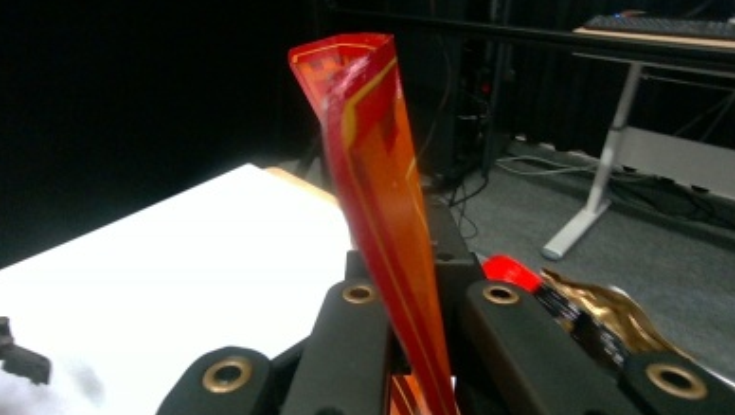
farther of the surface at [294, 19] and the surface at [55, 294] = The surface at [294, 19].
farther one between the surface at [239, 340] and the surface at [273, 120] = The surface at [273, 120].
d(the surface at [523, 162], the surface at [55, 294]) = 6.5 ft.
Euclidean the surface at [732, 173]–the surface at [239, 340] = 5.3 ft.
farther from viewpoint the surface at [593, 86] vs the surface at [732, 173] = The surface at [593, 86].
